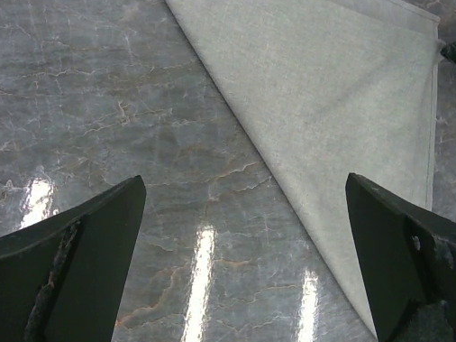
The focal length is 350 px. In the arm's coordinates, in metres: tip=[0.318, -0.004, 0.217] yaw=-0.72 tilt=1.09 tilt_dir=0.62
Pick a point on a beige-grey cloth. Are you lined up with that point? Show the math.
Beige-grey cloth: pixel (320, 61)
Spot straight below the gripper: (159, 192)
Offset right in the picture ≈ 0.185 m
Offset up in the picture ≈ 0.159 m
Picture right, in the arm's axes = (cos(yaw), sin(yaw)) = (cos(-0.72), sin(-0.72)) = (0.752, -0.659)
Picture up, in the arm's axes = (-sin(yaw), cos(yaw)) = (0.659, 0.752)
Move = offset right × picture right + offset up × picture up = 0.185 × (0.752, -0.659) + 0.159 × (0.659, 0.752) = (0.244, -0.002) m
New position = tip + move = (0.318, -0.004) + (0.244, -0.002) = (0.562, -0.006) m
Length of the move = √(0.244² + (-0.002)²) = 0.244 m
Lined up (within 0.02 m)? 0.244 ≥ 0.02, so no
